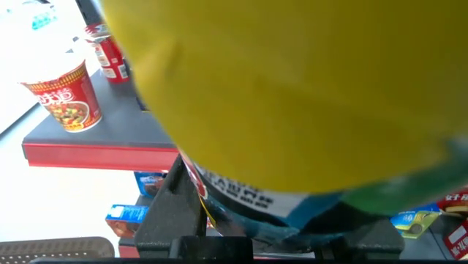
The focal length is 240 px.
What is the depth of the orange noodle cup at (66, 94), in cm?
35.2
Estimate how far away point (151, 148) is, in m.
0.363
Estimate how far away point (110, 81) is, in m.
0.497
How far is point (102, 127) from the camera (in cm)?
39.6
